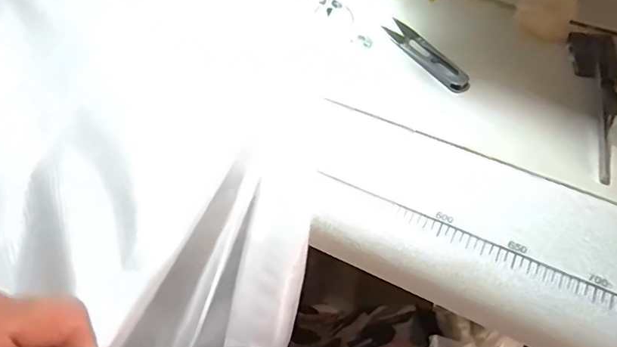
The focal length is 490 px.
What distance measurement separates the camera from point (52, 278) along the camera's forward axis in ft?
0.849

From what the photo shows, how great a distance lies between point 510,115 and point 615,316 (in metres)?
0.161

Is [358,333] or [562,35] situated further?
[358,333]

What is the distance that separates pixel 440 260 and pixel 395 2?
253 mm

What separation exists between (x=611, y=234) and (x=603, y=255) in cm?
1.6

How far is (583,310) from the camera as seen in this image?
0.987 ft

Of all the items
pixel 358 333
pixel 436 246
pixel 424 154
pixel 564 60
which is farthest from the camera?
pixel 358 333

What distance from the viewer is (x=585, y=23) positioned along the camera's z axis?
1.436ft

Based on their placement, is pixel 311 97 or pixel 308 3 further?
pixel 308 3

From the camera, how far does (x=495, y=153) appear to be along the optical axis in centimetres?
37.0

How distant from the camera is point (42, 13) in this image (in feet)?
1.051

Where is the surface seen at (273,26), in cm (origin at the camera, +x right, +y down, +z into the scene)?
(-2.9, -12.1, 40.8)

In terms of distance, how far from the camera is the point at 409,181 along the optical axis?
356mm

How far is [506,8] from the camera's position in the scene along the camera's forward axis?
1.429 ft

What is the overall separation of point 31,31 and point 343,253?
0.825ft

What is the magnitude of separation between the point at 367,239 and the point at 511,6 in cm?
25.4

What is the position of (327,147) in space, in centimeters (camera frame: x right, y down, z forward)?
(1.4, -1.9, 36.5)

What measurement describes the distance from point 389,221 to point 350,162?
52mm

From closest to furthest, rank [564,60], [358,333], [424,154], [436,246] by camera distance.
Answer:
[436,246] → [424,154] → [564,60] → [358,333]

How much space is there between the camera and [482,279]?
318mm

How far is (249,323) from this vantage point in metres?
0.356

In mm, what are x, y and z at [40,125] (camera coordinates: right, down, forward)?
(-163, -29, 300)
